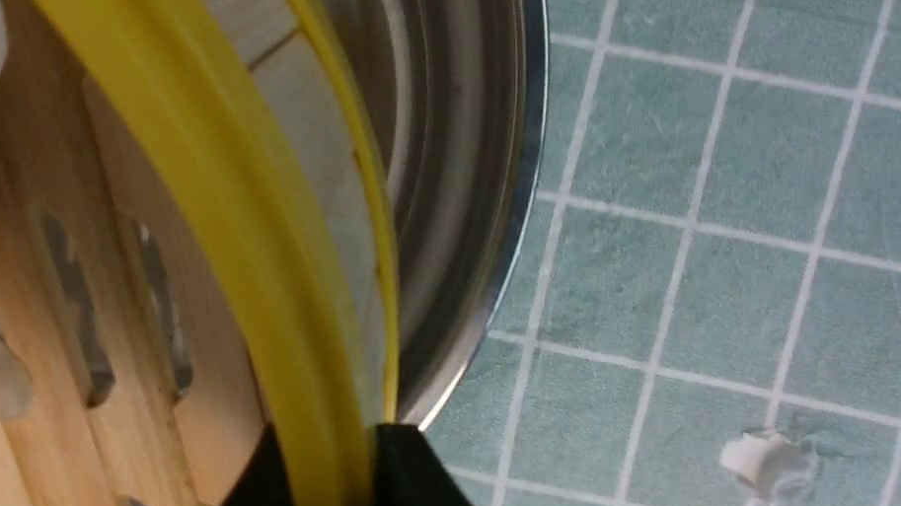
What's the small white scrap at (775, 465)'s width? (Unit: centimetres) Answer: About 2.0 cm
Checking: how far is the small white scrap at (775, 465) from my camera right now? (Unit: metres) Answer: About 0.284 m
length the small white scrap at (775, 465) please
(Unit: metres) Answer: About 0.029 m
